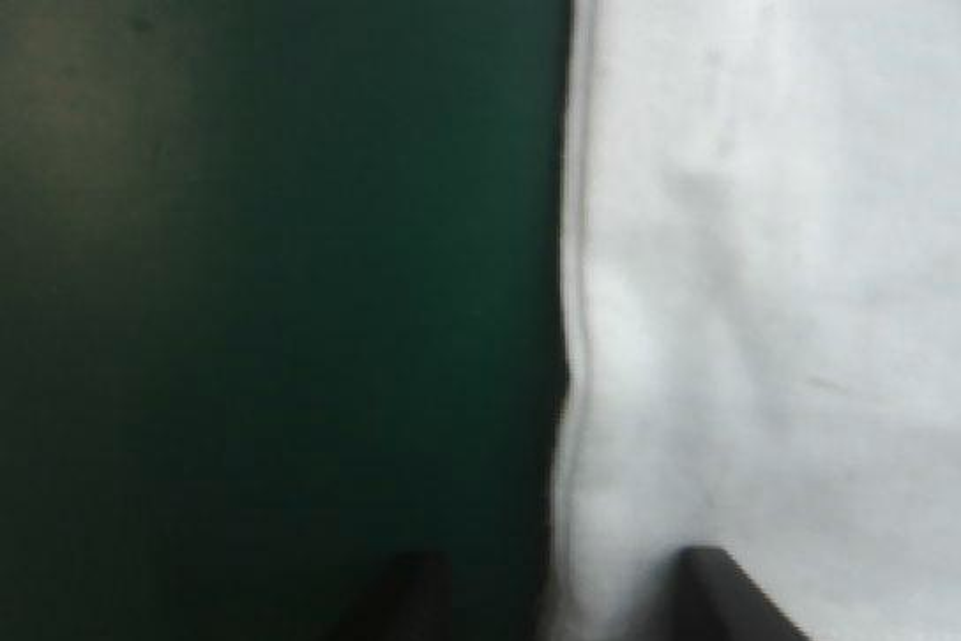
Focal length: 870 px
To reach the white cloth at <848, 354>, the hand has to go right.
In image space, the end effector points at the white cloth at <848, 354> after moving up.
